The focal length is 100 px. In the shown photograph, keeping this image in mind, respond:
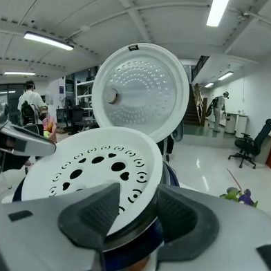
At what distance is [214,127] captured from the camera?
10.940ft

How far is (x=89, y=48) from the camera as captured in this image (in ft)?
7.96

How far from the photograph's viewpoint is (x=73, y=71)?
3596 millimetres

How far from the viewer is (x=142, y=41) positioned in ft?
7.17

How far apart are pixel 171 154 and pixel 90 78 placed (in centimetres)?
332.7

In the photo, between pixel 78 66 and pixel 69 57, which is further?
pixel 78 66

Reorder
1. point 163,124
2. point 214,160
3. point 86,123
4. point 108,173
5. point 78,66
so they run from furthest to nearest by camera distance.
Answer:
1. point 78,66
2. point 86,123
3. point 214,160
4. point 163,124
5. point 108,173

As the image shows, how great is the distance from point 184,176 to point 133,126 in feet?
5.61

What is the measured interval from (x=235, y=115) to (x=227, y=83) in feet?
5.60

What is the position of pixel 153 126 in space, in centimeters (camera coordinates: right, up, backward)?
(4.6, 2.2, -25.9)

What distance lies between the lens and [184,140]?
2.94 meters

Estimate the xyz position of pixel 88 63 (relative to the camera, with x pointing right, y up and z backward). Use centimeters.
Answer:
(-173.6, 262.9, -323.7)

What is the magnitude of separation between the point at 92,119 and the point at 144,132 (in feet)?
10.68

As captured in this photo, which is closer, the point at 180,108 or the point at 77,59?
the point at 180,108

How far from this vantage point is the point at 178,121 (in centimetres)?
22.1

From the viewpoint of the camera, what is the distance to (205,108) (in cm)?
372.3

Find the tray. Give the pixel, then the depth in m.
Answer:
(95,169), 0.182 m

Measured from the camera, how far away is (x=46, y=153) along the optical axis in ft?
0.52
